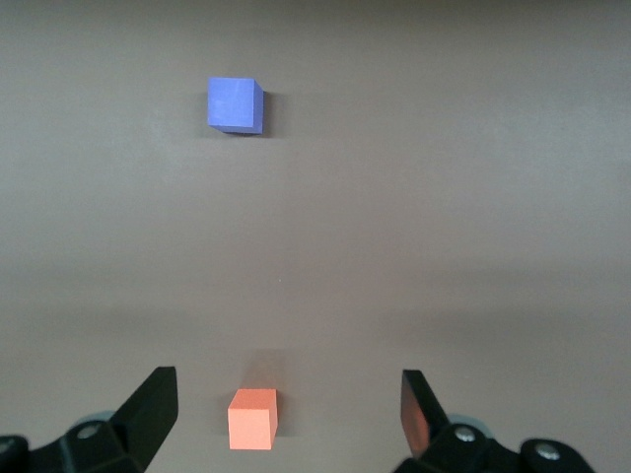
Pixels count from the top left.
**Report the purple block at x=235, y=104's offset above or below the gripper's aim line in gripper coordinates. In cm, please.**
It's 19.1 cm up.

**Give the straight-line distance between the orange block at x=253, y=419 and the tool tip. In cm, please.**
Close to 43.7 cm.

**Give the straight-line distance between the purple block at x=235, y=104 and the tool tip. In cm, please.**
Close to 40.6 cm.

